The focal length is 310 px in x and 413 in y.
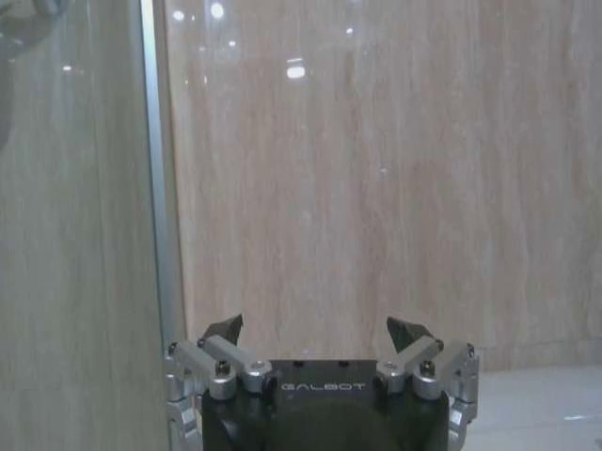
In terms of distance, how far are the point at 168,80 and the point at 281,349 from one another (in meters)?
0.44

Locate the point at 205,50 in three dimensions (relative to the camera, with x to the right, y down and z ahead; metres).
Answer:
(-0.189, -0.269, 0.587)

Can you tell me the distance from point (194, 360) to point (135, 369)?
52.0 cm

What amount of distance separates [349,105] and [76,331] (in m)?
0.63

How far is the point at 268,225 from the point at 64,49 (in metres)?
0.49

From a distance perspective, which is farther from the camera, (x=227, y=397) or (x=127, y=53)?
(x=127, y=53)

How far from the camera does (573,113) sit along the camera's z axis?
541mm

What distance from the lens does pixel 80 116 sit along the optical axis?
1.932ft

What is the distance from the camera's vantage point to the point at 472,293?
54.1 centimetres

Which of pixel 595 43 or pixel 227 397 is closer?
pixel 227 397

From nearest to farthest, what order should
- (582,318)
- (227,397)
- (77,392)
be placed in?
(227,397), (582,318), (77,392)

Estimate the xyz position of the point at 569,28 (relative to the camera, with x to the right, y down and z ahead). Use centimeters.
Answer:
(49.2, -28.6, 54.9)

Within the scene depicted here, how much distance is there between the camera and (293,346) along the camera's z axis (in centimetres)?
55.0

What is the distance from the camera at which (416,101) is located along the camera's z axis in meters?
0.57

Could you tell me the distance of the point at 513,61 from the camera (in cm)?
55.5

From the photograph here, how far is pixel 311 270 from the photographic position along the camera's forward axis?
55.7 cm

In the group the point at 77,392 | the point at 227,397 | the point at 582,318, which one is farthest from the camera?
the point at 77,392

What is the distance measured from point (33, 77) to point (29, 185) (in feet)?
0.53

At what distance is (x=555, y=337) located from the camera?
523mm

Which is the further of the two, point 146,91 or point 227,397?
point 146,91

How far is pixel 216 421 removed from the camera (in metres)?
0.11

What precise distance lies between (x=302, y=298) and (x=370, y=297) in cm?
12.3

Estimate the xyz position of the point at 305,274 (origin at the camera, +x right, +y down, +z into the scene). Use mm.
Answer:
(4, 56, 557)
